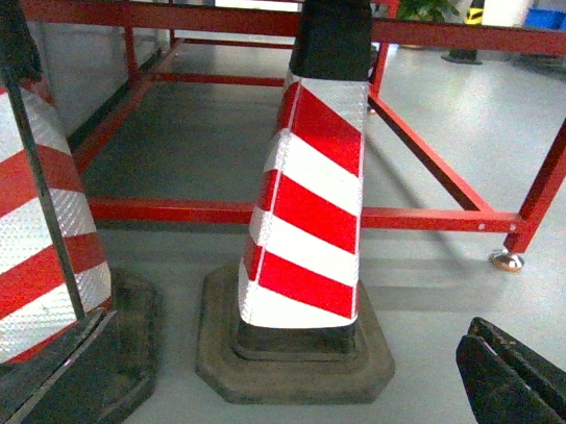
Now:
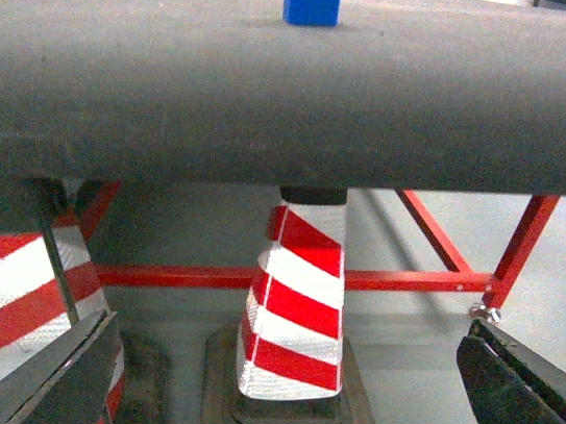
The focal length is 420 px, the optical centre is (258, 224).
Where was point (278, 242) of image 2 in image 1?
[289, 129]
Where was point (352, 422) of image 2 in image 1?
[368, 358]
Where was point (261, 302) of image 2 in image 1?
[267, 208]
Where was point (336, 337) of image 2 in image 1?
[352, 251]
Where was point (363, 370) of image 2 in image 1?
[377, 310]
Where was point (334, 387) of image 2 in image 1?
[348, 313]
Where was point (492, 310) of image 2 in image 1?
[515, 256]
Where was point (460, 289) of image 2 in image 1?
[481, 228]
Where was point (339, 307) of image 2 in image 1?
[357, 214]
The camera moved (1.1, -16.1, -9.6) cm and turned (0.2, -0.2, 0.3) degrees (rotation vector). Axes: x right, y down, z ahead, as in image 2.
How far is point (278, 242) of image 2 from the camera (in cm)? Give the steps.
In image 1: (289, 129)
Lens distortion: small
Corrected for the turn = (289, 129) rotated by (-0.2, 0.2, -0.3) degrees = (290, 130)
Disparity in y = 130 - 242 = -112 px
Pixels from centre = 130 - 224 = -94 px
Depth = (focal length · move down - pixels from centre · move ahead) / disparity = (420 · (-16.1) - (-94) · (-9.6)) / (-112) = (-6762 - 902.4) / (-112) = -7664.4 / (-112) = 68.4 cm
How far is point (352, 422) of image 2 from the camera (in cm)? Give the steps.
In image 1: (368, 358)
Lens distortion: small
Corrected for the turn = (368, 358) rotated by (-0.2, 0.2, -0.3) degrees = (370, 359)
Disparity in y = 359 - 422 = -63 px
Pixels from centre = 359 - 224 = 135 px
Depth = (focal length · move down - pixels from centre · move ahead) / disparity = (420 · (-16.1) - 135 · (-9.6)) / (-63) = (-6762 - (-1296)) / (-63) = -5466 / (-63) = 86.8 cm
